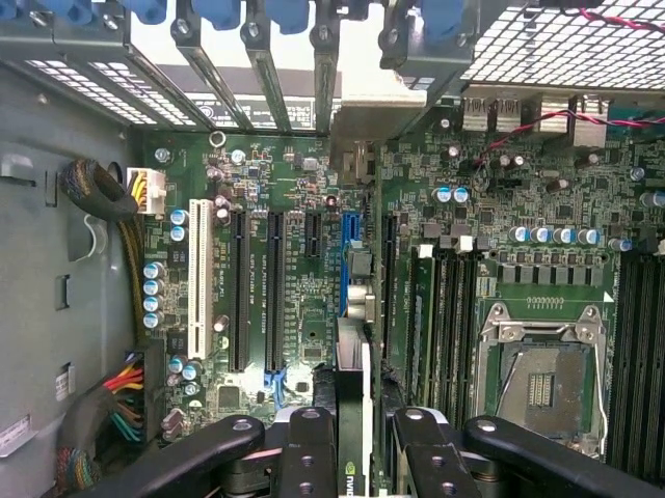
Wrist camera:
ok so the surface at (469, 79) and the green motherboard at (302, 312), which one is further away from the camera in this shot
the green motherboard at (302, 312)
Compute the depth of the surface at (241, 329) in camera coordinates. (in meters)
0.231 meters
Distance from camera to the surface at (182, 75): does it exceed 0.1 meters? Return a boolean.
true
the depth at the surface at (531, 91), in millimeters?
200 millimeters
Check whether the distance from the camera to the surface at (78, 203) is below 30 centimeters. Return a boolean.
true
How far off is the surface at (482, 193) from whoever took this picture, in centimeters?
23.2 centimeters
